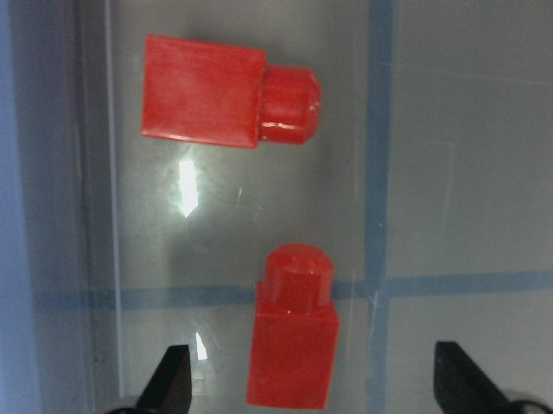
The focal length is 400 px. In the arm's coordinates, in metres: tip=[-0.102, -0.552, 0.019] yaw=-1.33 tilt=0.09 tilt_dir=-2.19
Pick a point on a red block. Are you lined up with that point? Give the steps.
Red block: at (291, 340)
Going straight down, the gripper lands at: (309, 352)
Error right in the picture ~ -0.009 m
Error up in the picture ~ 0.011 m
Picture right, in the arm's axes = (cos(yaw), sin(yaw)) = (cos(-1.33), sin(-1.33)) = (0.238, -0.971)
Picture up, in the arm's axes = (-sin(yaw), cos(yaw)) = (0.971, 0.238)
Move = error right * picture right + error up * picture up = -0.009 * (0.238, -0.971) + 0.011 * (0.971, 0.238) = (0.009, 0.011) m
Target = tip + move = (-0.102, -0.552) + (0.009, 0.011) = (-0.093, -0.541) m
Length of the move = sqrt(0.009**2 + 0.011**2) = 0.014 m
Lined up (within 0.02 m)? 0.014 < 0.02, so yes
